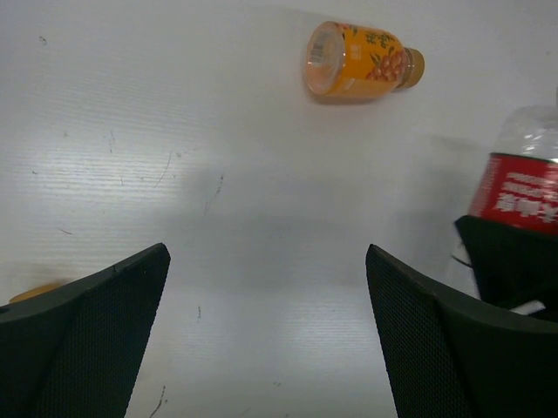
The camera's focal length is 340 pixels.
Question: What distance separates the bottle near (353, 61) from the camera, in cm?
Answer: 28.9cm or so.

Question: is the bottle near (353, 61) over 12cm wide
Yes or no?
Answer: no

